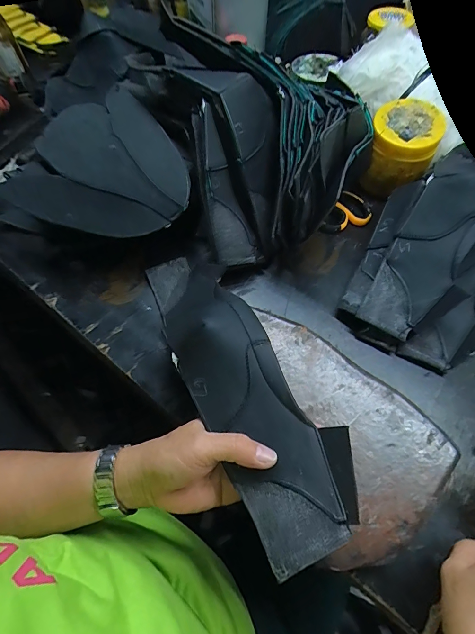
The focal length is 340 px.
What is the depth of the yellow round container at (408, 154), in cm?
48.0
